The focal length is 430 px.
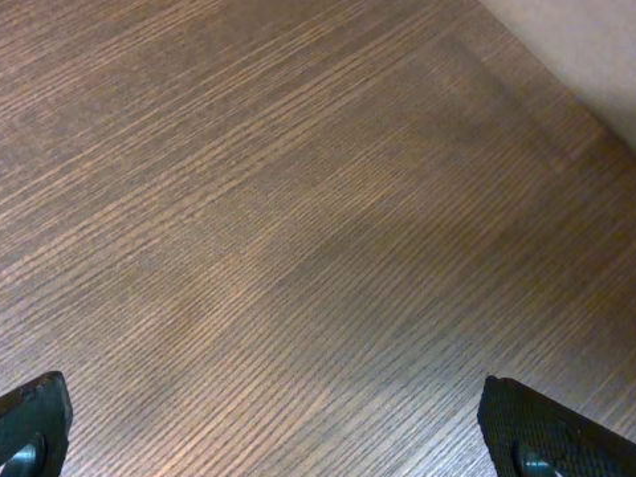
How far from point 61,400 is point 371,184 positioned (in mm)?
174

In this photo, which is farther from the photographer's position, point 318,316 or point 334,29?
point 334,29

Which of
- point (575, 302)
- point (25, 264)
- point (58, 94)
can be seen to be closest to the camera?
point (25, 264)

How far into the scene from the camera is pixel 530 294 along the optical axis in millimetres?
228

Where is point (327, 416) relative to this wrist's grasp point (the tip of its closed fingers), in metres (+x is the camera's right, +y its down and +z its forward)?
(0.011, 0.044, 0.096)

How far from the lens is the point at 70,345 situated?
176 mm

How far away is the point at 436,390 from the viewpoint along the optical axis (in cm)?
20.4

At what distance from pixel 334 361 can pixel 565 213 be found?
153 millimetres

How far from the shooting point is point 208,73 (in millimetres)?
225

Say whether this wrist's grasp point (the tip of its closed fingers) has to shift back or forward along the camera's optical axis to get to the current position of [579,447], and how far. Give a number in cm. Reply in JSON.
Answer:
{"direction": "back", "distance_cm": 2.3}

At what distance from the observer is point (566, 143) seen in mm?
259

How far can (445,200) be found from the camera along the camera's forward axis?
23.2cm

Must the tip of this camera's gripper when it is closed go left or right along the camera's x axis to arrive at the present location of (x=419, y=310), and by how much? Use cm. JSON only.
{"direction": "right", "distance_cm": 5.6}

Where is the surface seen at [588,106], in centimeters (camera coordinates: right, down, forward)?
(16.2, -7.9, 26.8)

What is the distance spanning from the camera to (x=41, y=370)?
0.562 ft

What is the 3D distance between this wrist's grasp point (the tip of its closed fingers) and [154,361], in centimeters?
11.0

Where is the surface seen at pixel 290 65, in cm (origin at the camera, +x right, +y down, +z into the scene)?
(-1.5, -9.6, 23.6)

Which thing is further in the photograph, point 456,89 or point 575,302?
point 456,89

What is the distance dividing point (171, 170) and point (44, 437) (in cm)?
14.8

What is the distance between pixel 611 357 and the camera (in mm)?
227

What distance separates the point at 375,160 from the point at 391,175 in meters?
0.011

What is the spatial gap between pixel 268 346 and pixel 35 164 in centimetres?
13.9

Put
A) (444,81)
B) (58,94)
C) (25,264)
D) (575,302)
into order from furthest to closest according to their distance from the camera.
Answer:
1. (444,81)
2. (575,302)
3. (58,94)
4. (25,264)

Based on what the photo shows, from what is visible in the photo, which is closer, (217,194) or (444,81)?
(217,194)

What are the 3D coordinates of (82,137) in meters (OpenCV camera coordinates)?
(-0.115, -0.050, 0.202)

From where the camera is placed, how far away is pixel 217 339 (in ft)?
0.622

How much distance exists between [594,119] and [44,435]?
12.16 inches
